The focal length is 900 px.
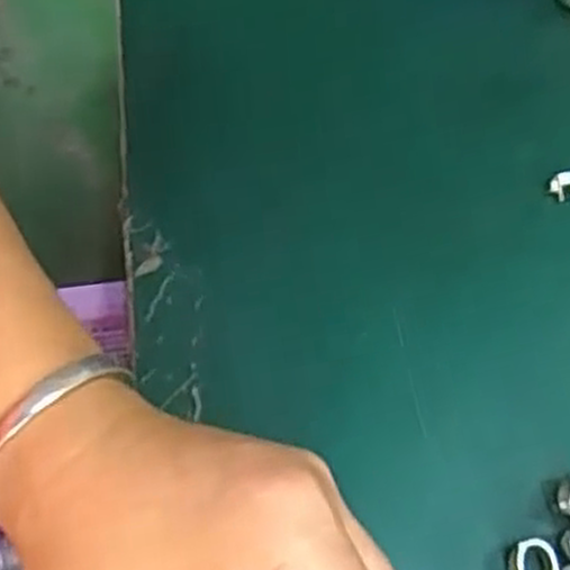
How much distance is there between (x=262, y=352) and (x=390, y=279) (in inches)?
2.00

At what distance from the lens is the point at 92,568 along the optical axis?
21.5cm

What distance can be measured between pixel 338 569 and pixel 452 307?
0.384 ft

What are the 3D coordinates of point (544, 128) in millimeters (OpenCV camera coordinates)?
(95, -57, 322)

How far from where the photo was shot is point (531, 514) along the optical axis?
27.8cm

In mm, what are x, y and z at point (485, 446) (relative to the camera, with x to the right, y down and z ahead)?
(64, 52, 287)

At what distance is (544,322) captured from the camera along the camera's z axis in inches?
11.82

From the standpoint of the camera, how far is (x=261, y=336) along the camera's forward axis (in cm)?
30.2

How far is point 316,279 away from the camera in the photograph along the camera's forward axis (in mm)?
308

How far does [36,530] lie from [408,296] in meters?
0.14

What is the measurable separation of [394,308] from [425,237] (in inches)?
1.12

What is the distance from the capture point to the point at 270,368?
0.977 ft

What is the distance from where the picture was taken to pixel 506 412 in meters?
0.29

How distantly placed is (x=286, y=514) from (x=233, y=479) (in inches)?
0.60

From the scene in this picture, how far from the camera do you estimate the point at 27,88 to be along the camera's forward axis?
4.178 feet

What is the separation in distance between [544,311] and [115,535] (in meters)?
0.16

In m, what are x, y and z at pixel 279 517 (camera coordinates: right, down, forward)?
(-0.001, 0.053, 0.210)

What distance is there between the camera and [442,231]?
312mm
